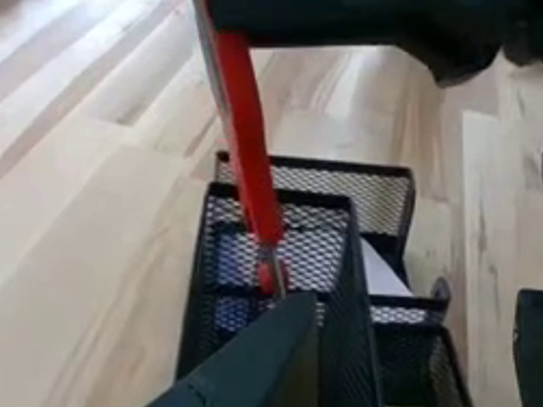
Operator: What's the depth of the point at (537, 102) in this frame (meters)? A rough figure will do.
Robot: 0.58 m
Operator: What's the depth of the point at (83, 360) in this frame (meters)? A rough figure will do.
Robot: 0.31 m
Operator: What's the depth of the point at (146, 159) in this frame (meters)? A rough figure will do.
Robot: 0.45 m
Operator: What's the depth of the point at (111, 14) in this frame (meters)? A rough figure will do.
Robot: 0.63 m
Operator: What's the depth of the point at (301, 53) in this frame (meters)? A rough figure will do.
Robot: 0.61 m
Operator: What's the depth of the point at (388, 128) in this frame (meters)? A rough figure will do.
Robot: 0.51 m
